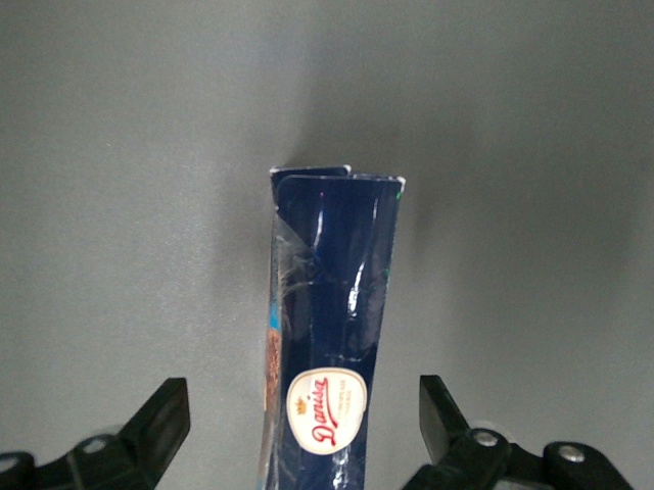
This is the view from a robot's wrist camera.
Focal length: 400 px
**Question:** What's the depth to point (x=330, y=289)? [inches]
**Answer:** 5.6

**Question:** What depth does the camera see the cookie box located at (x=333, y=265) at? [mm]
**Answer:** 140

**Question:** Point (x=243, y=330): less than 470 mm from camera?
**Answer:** yes

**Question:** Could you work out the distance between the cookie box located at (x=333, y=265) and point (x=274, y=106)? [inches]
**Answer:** 4.1

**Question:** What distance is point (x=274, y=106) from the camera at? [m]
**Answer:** 0.202

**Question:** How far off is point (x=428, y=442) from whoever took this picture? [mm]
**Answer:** 134

